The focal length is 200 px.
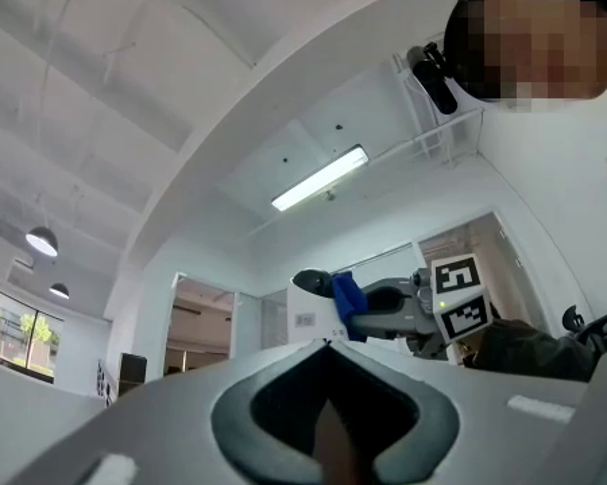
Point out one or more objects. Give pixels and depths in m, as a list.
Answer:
- cloth (348, 297): 0.253 m

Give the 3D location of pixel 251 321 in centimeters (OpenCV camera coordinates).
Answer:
(-87.0, 129.1, 321.2)

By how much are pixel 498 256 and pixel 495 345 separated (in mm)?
2766

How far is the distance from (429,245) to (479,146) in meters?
1.614

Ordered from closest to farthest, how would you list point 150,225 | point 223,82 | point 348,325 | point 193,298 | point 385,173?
point 348,325
point 150,225
point 223,82
point 385,173
point 193,298

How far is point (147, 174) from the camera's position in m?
2.296

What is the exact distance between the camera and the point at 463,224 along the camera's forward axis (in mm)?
2048

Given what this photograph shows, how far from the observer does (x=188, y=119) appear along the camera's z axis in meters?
1.984

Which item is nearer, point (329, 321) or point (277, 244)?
point (329, 321)

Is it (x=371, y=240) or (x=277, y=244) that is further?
(x=277, y=244)

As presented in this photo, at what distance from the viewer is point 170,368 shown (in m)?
3.219

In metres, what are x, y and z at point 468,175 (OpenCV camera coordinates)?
(2.250, -0.944, 2.199)

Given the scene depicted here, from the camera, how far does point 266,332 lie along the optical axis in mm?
3251

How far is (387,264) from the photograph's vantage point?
8.298ft

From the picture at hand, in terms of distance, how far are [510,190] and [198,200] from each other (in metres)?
3.258

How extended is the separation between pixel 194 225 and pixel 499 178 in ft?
14.376

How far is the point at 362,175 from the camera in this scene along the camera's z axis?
323.1cm

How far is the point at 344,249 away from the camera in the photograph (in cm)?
297.1
